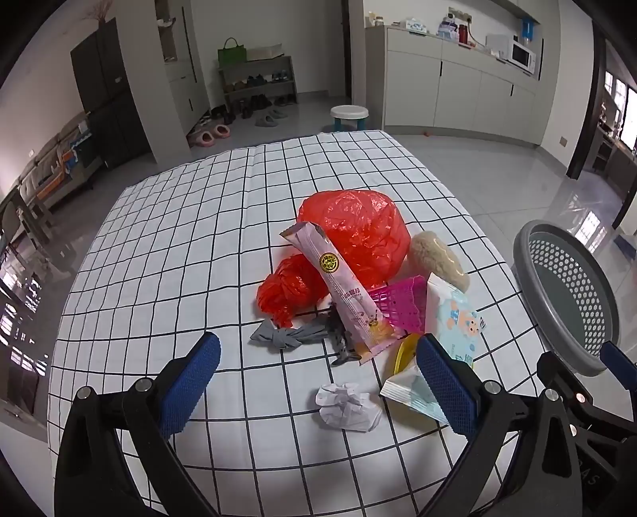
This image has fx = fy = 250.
Could you estimate how far the crumpled white paper ball at (348,405) is from the camera? Use mm.
Answer: 155 mm
What's the camera's distance to the big red bag at (358,235)? Use mm.
Answer: 205 mm
How far does the pale blue wipes pack at (454,322) lie from the point of view of this shot? Use mm.
Answer: 160 mm
Give the depth of the pink snack wrapper at (339,286) relative to the camera. Use mm.
Answer: 184 mm
How much farther off is the counter at (179,238) than the small red bag at (290,288)? Use mm.
Answer: 112 mm
How far is it from the pink snack wrapper at (339,286) over to the pale blue wipes pack at (454,322)? Use mm.
Answer: 94 mm
